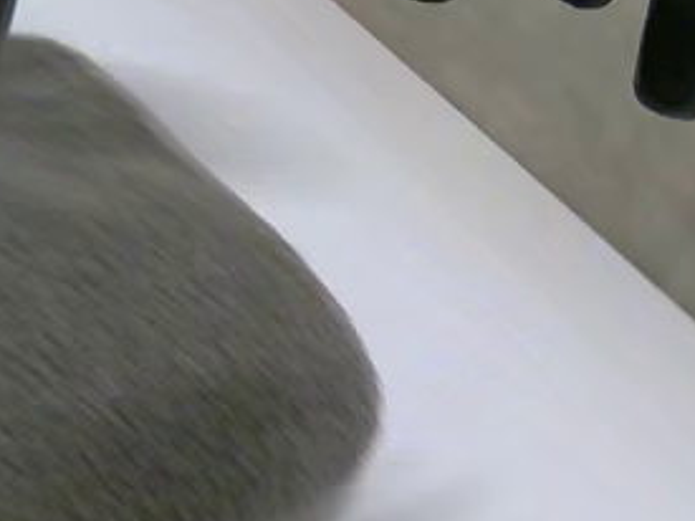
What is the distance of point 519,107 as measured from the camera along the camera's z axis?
2.552ft

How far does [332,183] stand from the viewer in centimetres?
58.6

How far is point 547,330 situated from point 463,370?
0.310 ft

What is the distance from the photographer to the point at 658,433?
0.536 meters

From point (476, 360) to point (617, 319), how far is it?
165 mm

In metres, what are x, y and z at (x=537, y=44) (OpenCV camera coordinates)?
(0.144, -0.162, 0.767)

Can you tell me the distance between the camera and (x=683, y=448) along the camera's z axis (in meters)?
0.536

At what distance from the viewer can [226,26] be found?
2.278 feet

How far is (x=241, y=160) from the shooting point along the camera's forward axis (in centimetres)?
55.8

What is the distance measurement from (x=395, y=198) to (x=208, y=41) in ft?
0.533

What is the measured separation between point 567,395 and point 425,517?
154 mm

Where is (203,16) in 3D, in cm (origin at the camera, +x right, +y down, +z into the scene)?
(-9.5, -16.2, 68.9)

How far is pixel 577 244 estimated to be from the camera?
0.700m

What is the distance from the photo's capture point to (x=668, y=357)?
24.55 inches

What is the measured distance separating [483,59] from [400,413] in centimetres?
42.7

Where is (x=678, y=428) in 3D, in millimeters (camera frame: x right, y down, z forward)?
(188, 95, 552)

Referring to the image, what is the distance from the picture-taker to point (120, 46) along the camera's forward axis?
1.923ft

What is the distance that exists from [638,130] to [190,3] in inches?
12.76
